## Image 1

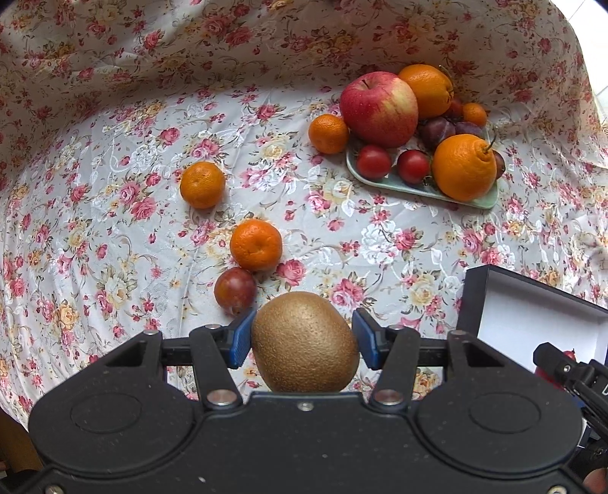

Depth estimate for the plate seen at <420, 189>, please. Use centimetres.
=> 27.7 cm
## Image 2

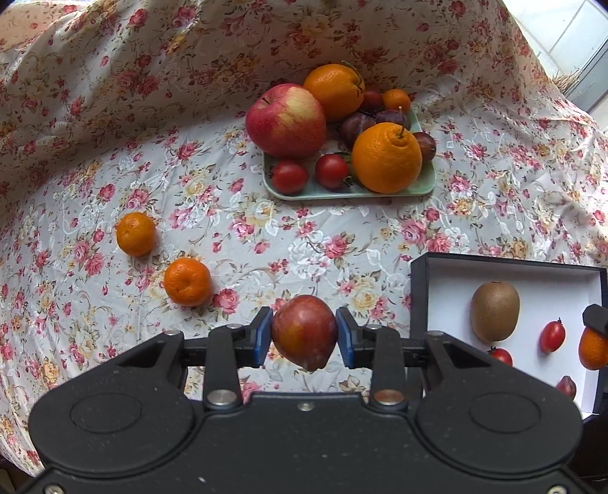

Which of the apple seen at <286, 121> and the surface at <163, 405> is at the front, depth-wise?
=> the surface at <163, 405>
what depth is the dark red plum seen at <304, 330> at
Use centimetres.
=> 12.3 cm
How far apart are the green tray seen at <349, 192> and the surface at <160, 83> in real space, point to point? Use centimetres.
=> 24.9 cm
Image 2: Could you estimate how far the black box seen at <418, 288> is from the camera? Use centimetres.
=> 23.5 cm
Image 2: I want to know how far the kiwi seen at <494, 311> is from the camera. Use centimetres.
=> 21.1 cm
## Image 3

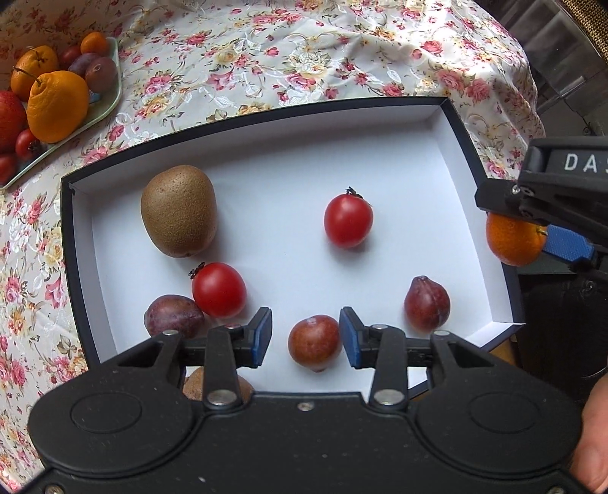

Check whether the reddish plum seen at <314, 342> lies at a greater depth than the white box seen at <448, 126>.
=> no
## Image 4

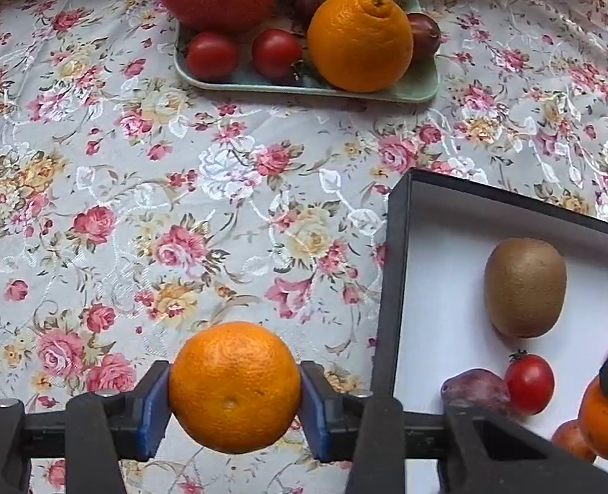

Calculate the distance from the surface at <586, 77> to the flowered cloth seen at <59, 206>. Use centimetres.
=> 45.7 cm
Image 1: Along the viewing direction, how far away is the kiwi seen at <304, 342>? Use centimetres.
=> 11.2 cm
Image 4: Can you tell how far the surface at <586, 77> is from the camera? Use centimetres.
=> 36.6 cm
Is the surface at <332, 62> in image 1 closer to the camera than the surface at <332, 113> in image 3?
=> no
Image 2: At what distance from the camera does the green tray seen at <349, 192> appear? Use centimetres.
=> 28.4 cm
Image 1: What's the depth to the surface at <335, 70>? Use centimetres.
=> 29.4 cm
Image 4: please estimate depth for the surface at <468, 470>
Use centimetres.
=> 7.0 cm
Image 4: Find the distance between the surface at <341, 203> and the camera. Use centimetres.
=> 28.2 cm
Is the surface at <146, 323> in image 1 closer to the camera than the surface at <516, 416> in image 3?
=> no
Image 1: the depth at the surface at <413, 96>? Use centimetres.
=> 22.1 cm
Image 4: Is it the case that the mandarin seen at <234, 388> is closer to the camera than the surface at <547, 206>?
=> yes
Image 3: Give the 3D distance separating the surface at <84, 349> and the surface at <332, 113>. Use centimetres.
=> 24.1 cm
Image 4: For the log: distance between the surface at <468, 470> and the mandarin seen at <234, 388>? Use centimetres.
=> 7.2 cm
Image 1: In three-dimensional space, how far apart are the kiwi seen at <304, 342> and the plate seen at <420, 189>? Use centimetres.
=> 22.7 cm
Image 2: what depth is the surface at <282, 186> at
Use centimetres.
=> 26.3 cm
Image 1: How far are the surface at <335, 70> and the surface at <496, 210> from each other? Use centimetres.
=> 25.6 cm
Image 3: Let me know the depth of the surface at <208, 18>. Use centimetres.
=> 24.1 cm
